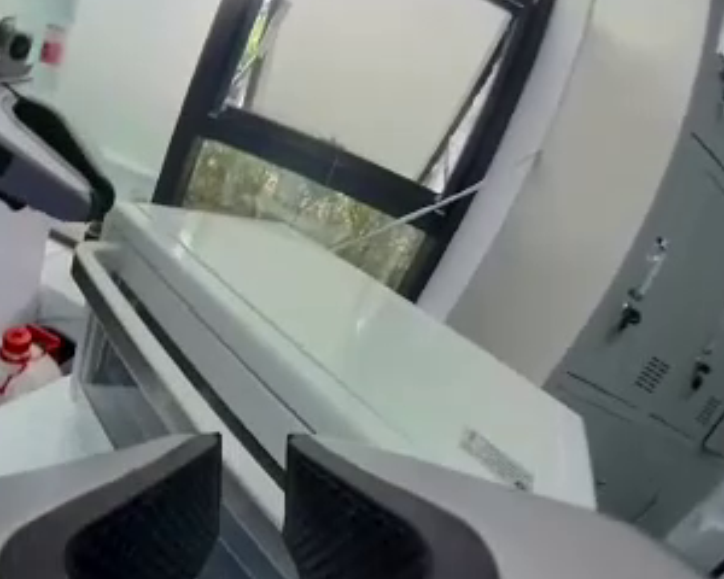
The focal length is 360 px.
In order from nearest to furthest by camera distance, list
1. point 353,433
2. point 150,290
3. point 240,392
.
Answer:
point 353,433, point 240,392, point 150,290

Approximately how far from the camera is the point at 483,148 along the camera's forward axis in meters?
1.12

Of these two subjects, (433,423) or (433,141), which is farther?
(433,141)

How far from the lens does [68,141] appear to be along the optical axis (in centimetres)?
17.7

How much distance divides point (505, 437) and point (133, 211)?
1.047 ft

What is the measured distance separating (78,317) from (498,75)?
60.59 inches

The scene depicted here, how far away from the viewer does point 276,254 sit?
1.097 ft

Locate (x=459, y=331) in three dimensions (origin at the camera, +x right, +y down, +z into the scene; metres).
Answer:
(0.245, 0.105, 0.943)

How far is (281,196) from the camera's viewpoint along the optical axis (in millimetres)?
1208

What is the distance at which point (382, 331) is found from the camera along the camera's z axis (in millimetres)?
288

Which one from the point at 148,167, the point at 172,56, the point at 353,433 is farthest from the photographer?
the point at 148,167

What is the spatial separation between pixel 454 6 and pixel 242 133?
2.784 feet

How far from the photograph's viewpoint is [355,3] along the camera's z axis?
105.2 centimetres

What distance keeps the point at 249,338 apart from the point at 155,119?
1210 mm

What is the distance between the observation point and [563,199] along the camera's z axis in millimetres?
754

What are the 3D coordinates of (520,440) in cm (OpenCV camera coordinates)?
(10.5, 9.6, 23.4)

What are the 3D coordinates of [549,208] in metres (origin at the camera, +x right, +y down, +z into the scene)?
(0.411, -0.167, 0.790)

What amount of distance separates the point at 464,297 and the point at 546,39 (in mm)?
820

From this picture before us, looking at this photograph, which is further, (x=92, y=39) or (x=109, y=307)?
(x=92, y=39)

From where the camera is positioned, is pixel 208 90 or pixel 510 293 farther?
pixel 208 90

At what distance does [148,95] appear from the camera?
39.11 inches

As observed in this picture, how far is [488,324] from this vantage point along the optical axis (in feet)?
2.76

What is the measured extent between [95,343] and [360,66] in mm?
1232
